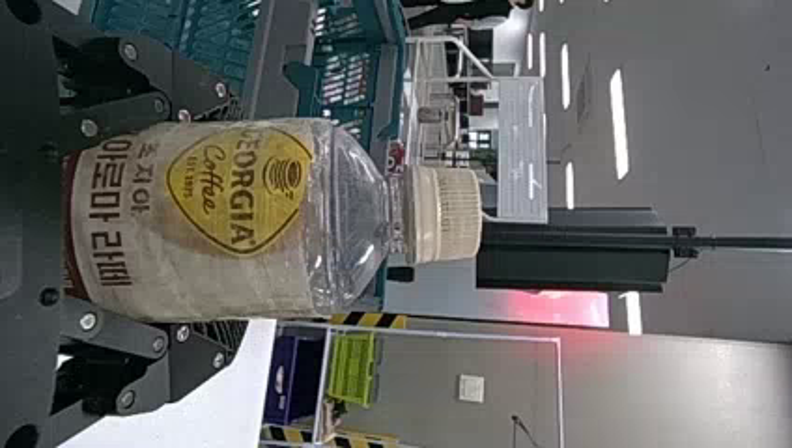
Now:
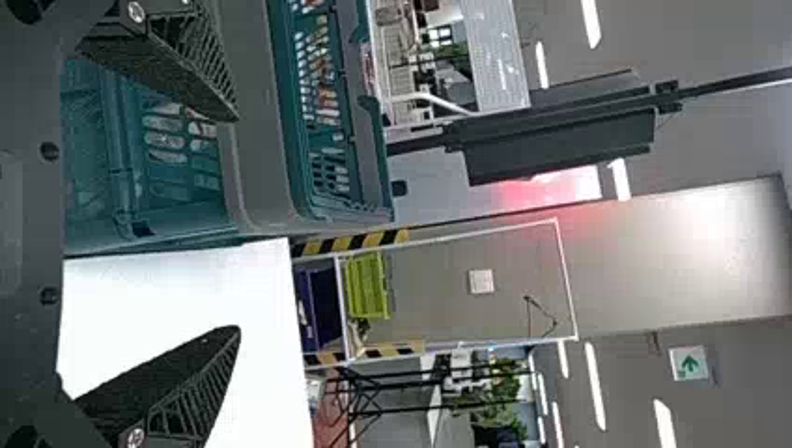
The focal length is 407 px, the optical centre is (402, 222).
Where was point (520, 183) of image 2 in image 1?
[528, 295]
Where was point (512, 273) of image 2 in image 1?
[505, 387]
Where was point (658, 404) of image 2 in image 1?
out of view
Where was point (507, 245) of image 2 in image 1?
[504, 355]
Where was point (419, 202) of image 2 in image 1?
[423, 291]
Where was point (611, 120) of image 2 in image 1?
[626, 252]
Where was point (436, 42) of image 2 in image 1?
[474, 143]
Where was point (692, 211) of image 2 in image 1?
[703, 363]
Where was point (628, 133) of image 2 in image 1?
[642, 268]
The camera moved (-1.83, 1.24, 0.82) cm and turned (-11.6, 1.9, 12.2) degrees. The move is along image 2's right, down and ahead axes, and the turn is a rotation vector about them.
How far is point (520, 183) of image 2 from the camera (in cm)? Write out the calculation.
Match in image 1: (528, 295)
Lens distortion: small
Corrected for the turn = (528, 295) rotated by (11.6, -1.9, -12.2) degrees = (516, 186)
Disparity in x = 516 - 520 = -4 px, too small to triangulate
Estimated depth: about 225.1 cm
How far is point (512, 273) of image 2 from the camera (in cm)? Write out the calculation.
Match in image 1: (505, 387)
Lens distortion: small
Corrected for the turn = (505, 387) rotated by (11.6, -1.9, -12.2) degrees = (508, 275)
Disparity in x = 508 - 512 = -4 px, too small to triangulate
Estimated depth: about 221.4 cm
